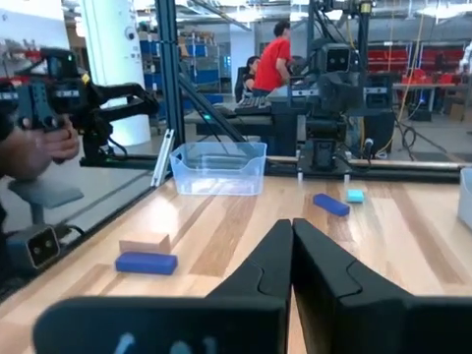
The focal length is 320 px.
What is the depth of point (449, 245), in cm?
46.6
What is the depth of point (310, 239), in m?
0.09
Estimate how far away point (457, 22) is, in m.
3.95
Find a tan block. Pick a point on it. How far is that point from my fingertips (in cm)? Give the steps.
Where the fingertips would meet: pixel (293, 234), depth ≈ 10.9 cm
Tan block: pixel (147, 242), depth ≈ 42.4 cm
Ahead = object depth - fingertip depth = 42.4 - 10.9 = 31.5 cm
Right of the fingertips ≈ -16.3 cm
Down from the fingertips ≈ 6.5 cm
Distance = √(ahead² + right² + down²) = √(31.5² + (-16.3)² + 6.5²) = 36.1 cm
